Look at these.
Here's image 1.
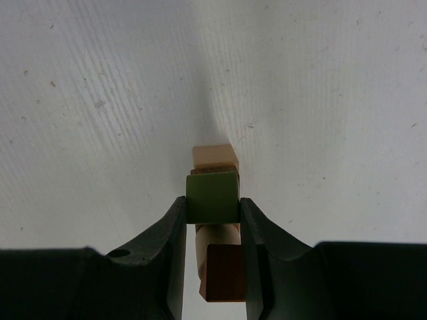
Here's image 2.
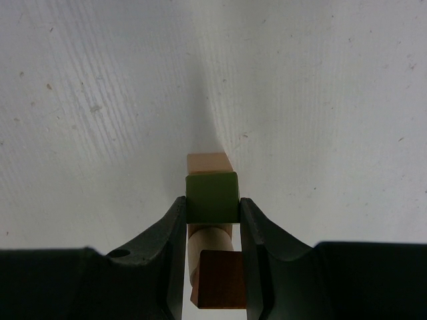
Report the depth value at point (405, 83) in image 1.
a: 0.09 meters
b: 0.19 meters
b
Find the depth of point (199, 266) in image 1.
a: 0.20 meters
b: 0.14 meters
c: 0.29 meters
b
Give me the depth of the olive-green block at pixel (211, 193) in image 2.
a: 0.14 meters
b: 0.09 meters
a
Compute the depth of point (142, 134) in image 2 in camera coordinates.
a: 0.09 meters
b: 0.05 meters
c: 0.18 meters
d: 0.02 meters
c
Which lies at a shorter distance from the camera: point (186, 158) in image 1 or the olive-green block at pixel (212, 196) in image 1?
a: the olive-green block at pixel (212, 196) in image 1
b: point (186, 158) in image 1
a
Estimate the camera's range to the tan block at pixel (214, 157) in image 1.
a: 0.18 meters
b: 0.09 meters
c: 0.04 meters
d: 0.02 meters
a
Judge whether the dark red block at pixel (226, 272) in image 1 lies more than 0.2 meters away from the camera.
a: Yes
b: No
b
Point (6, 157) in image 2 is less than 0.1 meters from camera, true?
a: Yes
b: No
b
